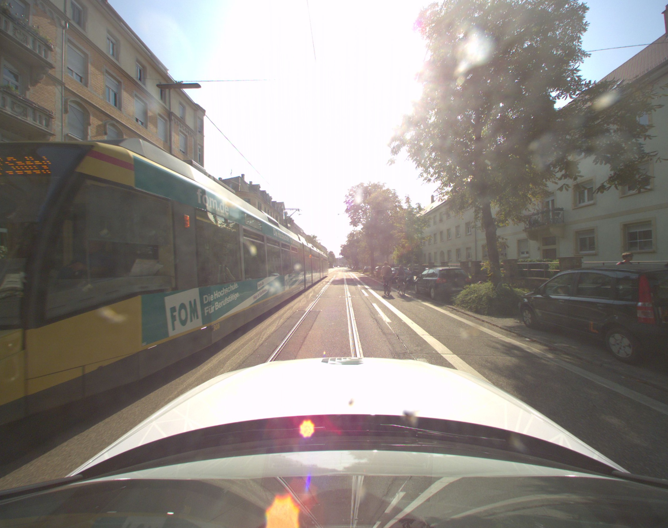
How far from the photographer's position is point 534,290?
5.84 meters

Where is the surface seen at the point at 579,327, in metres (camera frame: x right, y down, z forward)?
(4.64, 1.23, 4.83)

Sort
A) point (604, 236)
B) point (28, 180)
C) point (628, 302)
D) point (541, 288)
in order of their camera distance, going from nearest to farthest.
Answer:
point (28, 180) → point (628, 302) → point (541, 288) → point (604, 236)

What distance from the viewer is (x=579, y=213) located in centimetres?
1591

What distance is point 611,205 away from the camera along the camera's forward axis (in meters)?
14.1

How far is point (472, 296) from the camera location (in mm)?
8767

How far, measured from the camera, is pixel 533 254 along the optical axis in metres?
19.8

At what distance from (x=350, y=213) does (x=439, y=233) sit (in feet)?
46.5

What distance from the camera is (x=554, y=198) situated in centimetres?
1789

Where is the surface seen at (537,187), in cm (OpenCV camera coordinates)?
(712, -263, 892)

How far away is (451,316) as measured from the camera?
796 centimetres

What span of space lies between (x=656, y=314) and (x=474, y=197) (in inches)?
336

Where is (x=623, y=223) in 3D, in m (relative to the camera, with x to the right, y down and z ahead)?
(15.35, -2.07, 13.49)

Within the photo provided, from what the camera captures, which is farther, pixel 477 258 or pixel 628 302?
pixel 477 258

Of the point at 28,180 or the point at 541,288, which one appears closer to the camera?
the point at 28,180

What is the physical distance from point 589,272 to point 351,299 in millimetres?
8291

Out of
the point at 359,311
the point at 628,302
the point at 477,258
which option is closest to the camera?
the point at 628,302

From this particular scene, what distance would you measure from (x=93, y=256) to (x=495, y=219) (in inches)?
438

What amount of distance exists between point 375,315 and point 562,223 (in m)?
17.2

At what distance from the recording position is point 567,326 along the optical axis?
506 centimetres

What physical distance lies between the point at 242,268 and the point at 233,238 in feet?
12.7

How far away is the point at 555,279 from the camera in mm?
5538

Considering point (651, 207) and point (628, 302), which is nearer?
point (628, 302)
